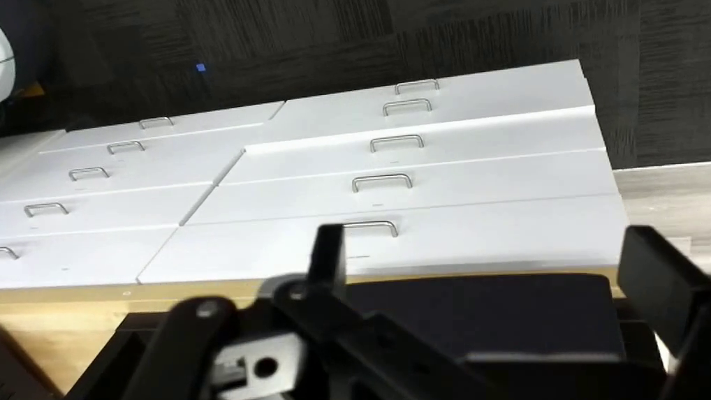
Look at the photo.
Q: What's the camera depth reading for the spot at pixel (655, 211) (feet)?
A: 5.0 feet.
Q: Which is farther away in this picture, the spot at pixel (212, 44) or the spot at pixel (42, 204)?
A: The spot at pixel (212, 44) is further away.
Q: Report the depth value at the spot at pixel (244, 33). (in feet)
A: Roughly 5.0 feet from the viewpoint.
Q: Give the depth of the spot at pixel (335, 1) relative to the camera. (in feet)
A: 4.6 feet from the camera.
Q: Tell me the distance from the viewpoint to the spot at pixel (158, 76). (in feet)
A: I'd estimate 5.5 feet.
